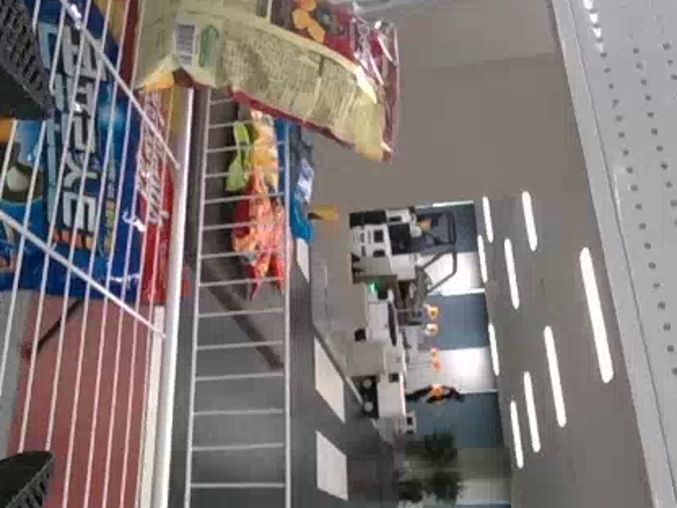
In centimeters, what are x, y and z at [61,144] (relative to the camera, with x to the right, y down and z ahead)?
(-21.4, -8.5, 48.9)

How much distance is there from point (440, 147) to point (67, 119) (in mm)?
1784

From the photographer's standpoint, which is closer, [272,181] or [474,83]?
[272,181]

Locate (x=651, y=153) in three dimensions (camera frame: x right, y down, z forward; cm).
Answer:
(24.1, -7.7, 50.7)

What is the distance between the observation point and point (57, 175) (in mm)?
482

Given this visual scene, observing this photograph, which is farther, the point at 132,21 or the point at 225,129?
the point at 225,129

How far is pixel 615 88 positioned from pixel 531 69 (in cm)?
140.1

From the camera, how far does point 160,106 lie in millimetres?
565

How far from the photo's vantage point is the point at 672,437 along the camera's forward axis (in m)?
0.415

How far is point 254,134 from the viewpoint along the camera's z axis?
1384mm

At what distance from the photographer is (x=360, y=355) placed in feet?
24.267

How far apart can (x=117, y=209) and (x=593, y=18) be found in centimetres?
43.4

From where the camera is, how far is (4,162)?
1.545 feet

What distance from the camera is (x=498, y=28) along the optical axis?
6.078ft

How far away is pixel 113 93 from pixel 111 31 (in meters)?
0.059

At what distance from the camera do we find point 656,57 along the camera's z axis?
544mm

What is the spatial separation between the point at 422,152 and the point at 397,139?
10.6 cm

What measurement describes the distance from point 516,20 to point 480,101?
0.807ft

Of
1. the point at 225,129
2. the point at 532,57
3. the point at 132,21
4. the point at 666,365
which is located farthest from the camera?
the point at 532,57

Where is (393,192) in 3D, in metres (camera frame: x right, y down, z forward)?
(0.201, -0.225, 2.415)

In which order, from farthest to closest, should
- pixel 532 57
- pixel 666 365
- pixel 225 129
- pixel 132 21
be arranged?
pixel 532 57 > pixel 225 129 > pixel 132 21 > pixel 666 365

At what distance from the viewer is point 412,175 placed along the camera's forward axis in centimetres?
231.9
